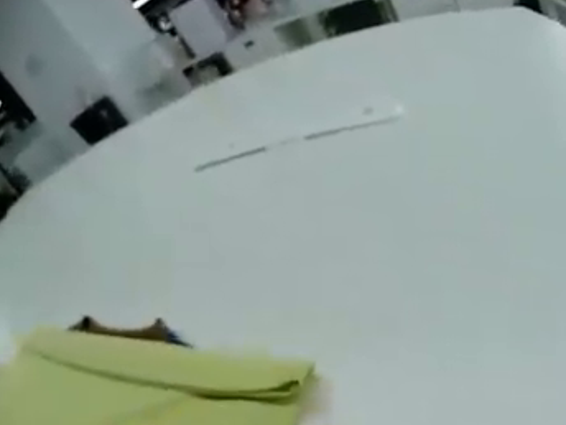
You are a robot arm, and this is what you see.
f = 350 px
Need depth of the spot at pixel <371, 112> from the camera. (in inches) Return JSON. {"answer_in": 16.2}
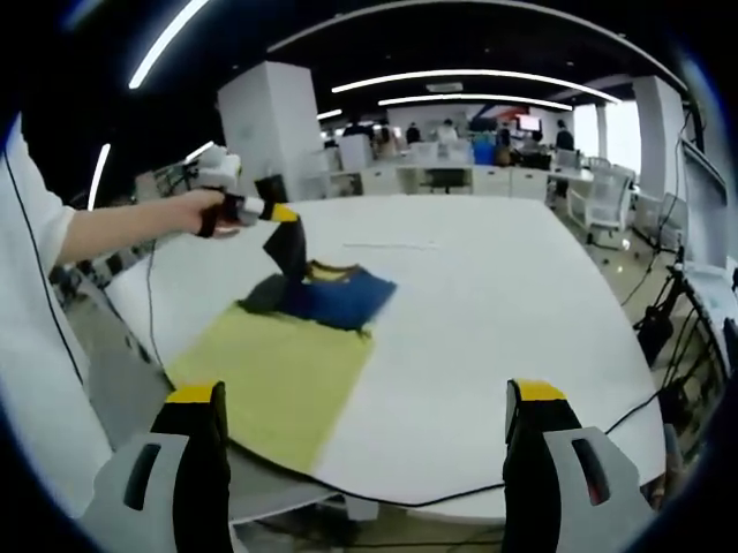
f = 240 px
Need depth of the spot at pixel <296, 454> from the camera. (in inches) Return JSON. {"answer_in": 8.8}
